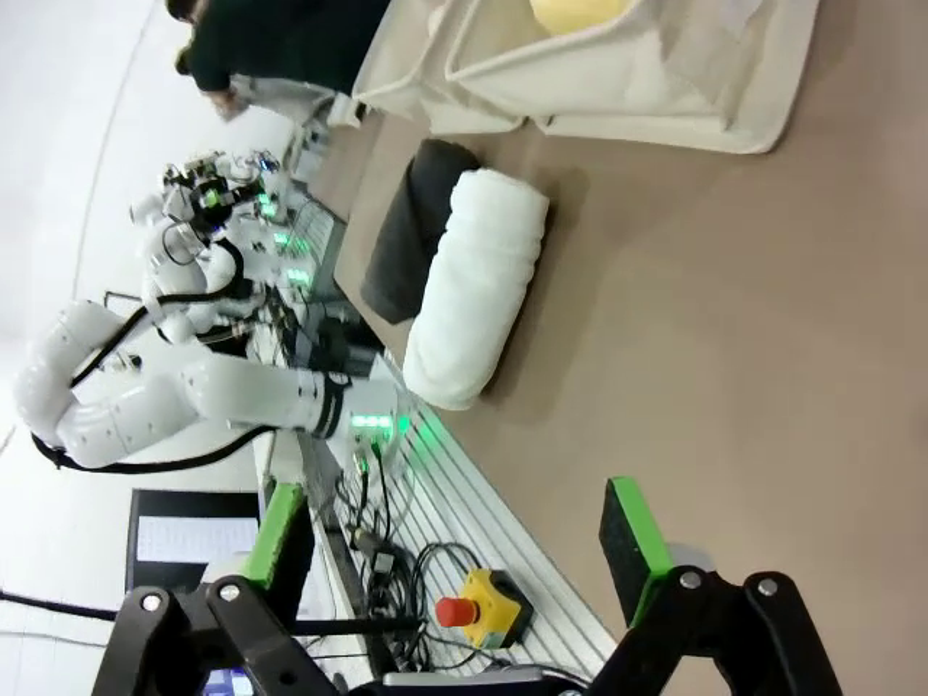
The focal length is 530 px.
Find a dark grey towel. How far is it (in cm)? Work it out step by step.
Pixel: (421, 209)
Endpoints: (381, 315), (452, 144)
Size in pixels = sqrt((452 - 381)^2 + (315 - 144)^2) = 185 px
True size: about 21.2 cm
Distance = focal length * true size / size in pixels = 530 * 21.2 / 185 = 60.7 cm
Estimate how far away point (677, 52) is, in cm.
22.2
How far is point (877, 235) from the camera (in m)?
0.21
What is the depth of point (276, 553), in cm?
10.4
